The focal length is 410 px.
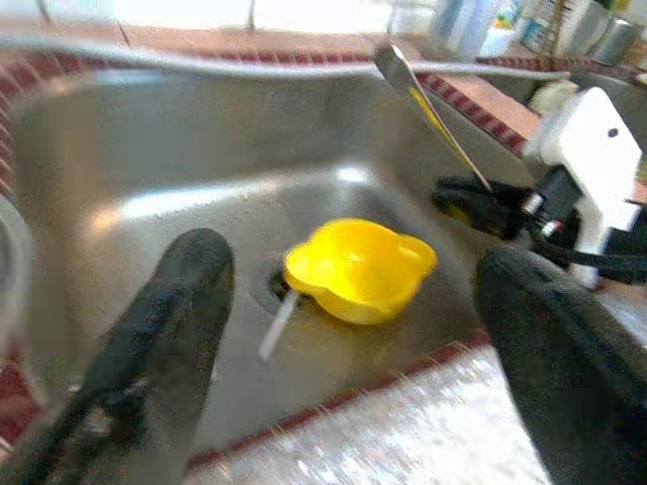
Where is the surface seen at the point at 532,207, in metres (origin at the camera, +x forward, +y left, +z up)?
(0.200, -0.104, 0.018)

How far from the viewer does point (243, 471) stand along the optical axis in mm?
127

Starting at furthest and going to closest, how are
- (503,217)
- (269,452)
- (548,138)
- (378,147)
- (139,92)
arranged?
1. (378,147)
2. (139,92)
3. (503,217)
4. (548,138)
5. (269,452)

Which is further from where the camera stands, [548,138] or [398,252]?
[398,252]

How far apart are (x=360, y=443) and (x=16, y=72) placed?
0.334m

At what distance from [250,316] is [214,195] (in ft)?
0.487

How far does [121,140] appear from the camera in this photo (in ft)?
1.167

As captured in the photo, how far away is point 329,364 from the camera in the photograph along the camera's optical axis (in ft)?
1.166

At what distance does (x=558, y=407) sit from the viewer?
0.230ft

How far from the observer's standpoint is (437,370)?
0.540 feet

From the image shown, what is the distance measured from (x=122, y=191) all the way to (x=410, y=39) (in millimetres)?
401

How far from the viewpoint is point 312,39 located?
0.456 metres

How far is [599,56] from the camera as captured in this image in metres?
0.684

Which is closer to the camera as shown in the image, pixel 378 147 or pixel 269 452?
pixel 269 452

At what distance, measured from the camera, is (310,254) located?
0.372 meters

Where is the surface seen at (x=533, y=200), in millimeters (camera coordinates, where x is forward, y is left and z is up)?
(201, -105, 22)

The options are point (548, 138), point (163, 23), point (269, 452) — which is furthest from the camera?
point (163, 23)

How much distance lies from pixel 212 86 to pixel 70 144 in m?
0.128

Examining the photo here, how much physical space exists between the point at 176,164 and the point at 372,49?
26.5 centimetres

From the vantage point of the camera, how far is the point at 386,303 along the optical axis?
13.74 inches

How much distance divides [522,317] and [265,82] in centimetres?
36.6

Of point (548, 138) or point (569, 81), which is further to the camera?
point (569, 81)

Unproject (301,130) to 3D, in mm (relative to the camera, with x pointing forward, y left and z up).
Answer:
(452, 24, 126)
